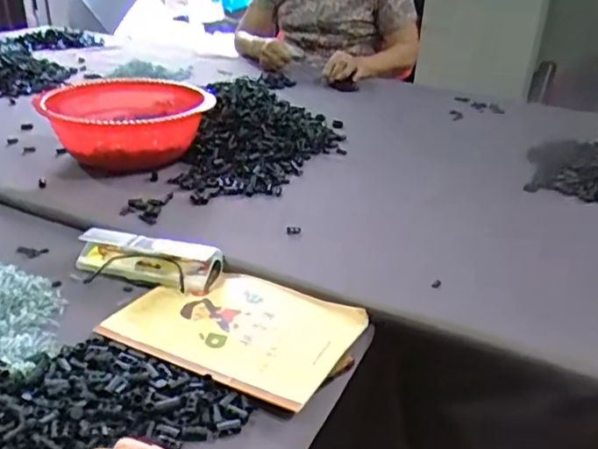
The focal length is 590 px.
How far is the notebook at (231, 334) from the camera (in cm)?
53.7
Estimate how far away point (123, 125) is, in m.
0.808
